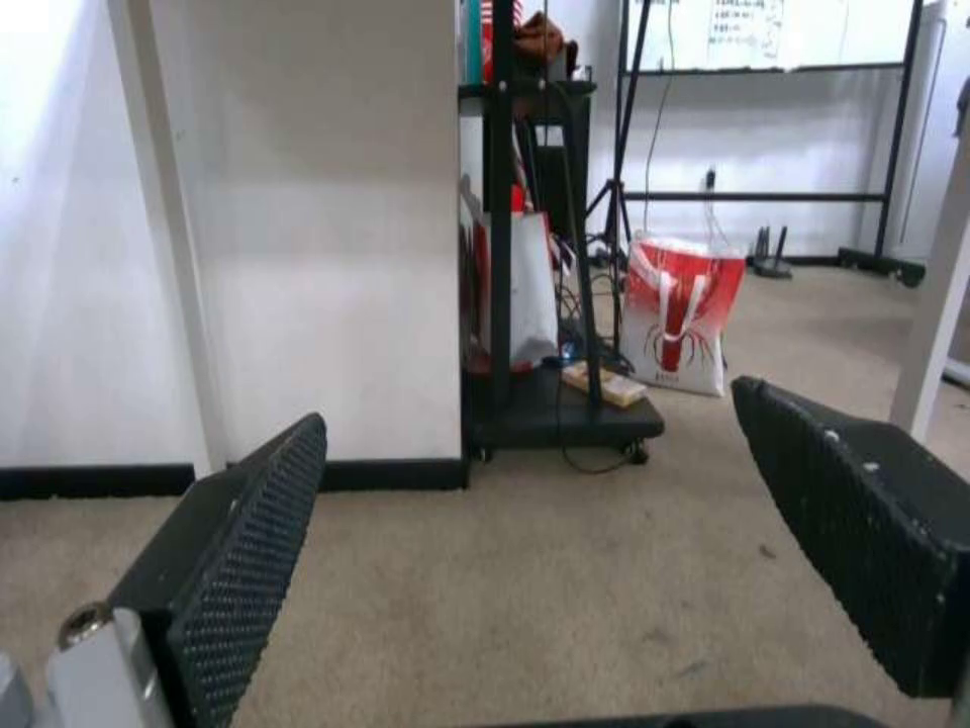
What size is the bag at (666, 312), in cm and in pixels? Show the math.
True size ≈ 25.0 cm
Opposite edges: (626, 305), (724, 322)
Size in pixels = √((724 − 626)² + (322 − 305)²) = 99 px
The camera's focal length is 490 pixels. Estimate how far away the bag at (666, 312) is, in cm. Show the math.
Distance = focal length × true size ÷ size in pixels = 490 × 25.0 ÷ 99 = 123.7 cm
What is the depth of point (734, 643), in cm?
64.1
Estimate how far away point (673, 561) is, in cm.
77.7
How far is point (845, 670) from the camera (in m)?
0.605
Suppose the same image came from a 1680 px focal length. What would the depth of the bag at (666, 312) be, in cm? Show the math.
Distance = focal length × true size ÷ size in pixels = 1680 × 25.0 ÷ 99 = 424.2 cm
